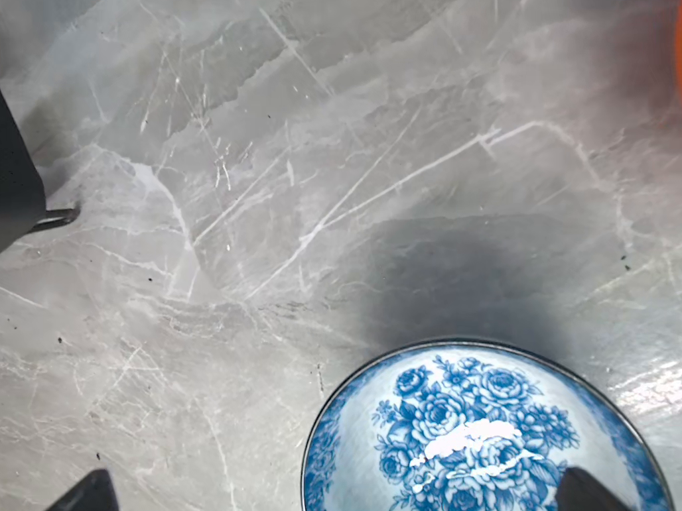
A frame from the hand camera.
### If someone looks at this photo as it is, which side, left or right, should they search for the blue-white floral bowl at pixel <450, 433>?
right

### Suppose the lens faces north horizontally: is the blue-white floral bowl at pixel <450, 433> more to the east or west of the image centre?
east

